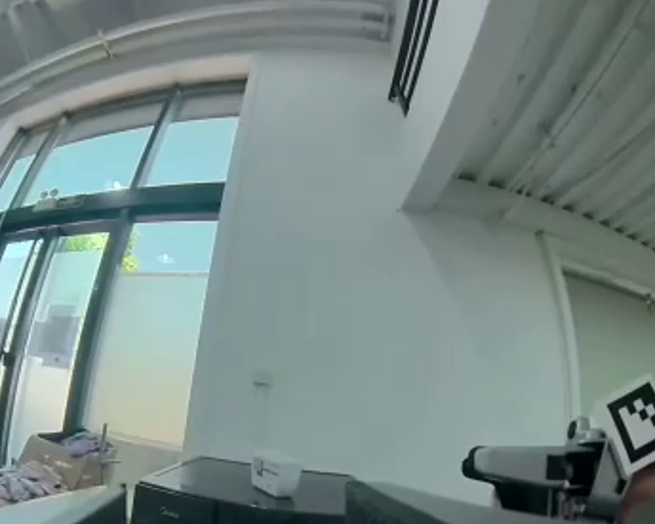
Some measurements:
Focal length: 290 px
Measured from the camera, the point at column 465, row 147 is 1.59 m away.
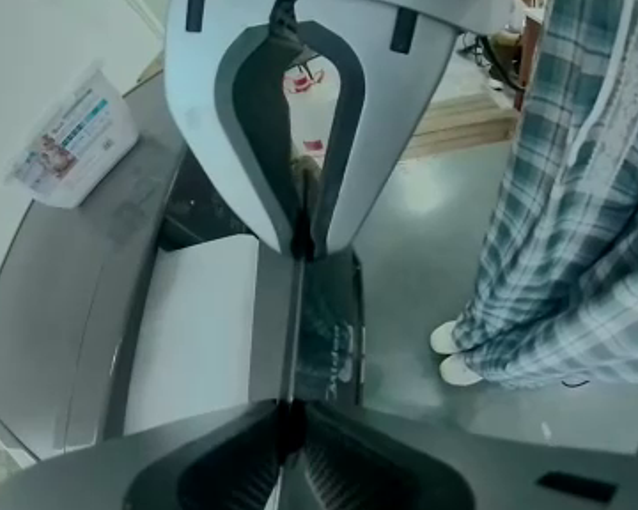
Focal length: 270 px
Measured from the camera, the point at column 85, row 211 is 0.22 m away.
